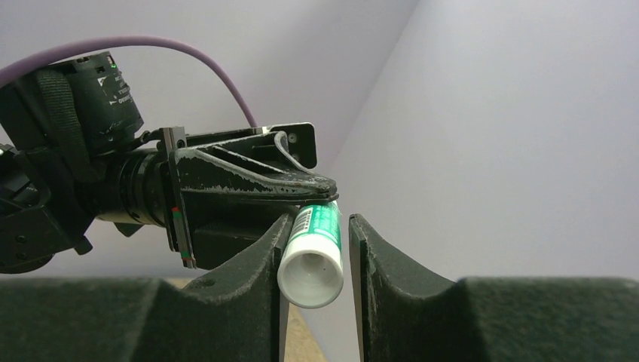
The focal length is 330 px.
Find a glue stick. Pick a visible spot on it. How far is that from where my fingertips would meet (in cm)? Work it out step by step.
Where the fingertips would meet: at (321, 243), depth ≈ 14.8 cm
Glue stick: at (311, 268), depth ≈ 10.0 cm
Forward = object depth − fingertip depth = 10.0 − 14.8 = -4.8 cm
Right of the fingertips ≈ -0.2 cm
Down from the fingertips ≈ -0.1 cm
Total distance = √(forward² + right² + down²) = √((-4.8)² + (-0.2)² + (-0.1)²) = 4.8 cm
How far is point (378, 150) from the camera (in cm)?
74.9
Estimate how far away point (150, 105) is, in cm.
57.0
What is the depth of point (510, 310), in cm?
3.8
